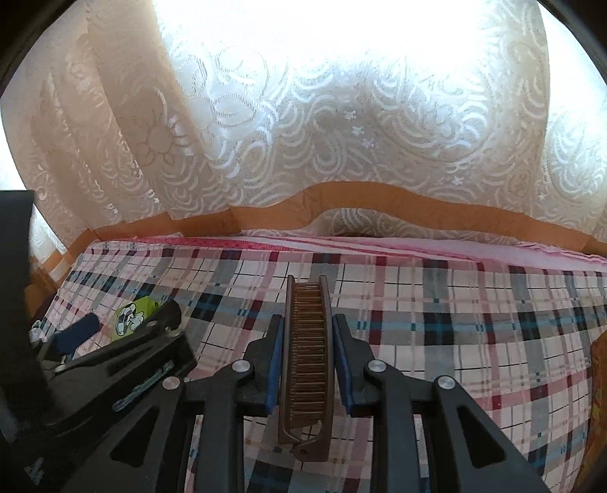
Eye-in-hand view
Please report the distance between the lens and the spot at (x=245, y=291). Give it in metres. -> 0.175
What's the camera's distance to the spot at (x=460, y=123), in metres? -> 0.110
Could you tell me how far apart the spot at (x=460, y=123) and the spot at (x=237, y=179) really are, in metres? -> 0.170
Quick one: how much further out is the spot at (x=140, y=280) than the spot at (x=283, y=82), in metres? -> 0.079
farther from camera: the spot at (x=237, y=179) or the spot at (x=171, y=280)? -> spot at (x=171, y=280)
